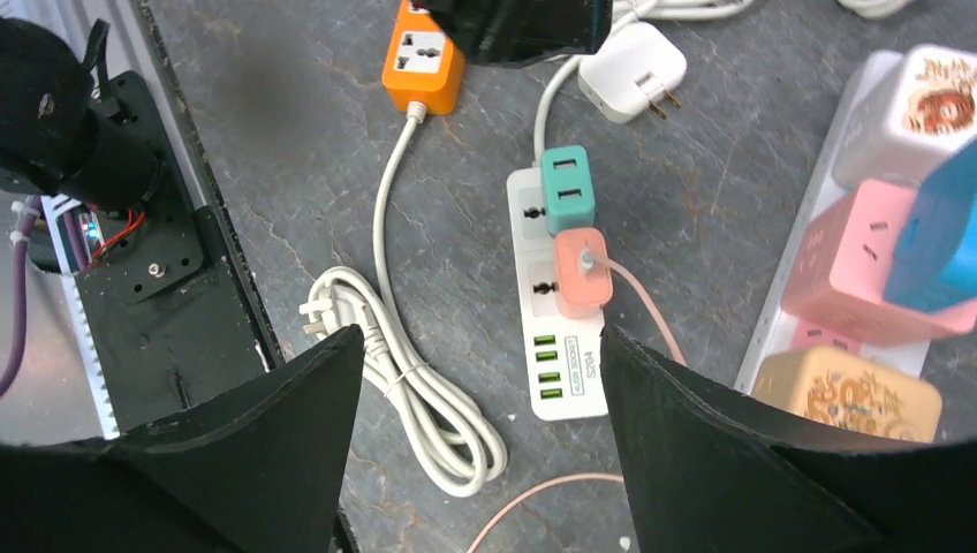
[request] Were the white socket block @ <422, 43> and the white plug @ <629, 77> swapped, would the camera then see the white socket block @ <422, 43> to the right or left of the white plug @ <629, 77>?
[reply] Right
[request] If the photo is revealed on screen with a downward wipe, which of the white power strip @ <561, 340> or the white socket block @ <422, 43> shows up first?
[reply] The white socket block
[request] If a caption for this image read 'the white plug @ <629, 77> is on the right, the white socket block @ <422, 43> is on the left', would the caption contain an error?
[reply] No
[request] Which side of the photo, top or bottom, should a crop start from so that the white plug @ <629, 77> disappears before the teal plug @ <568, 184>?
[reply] Top
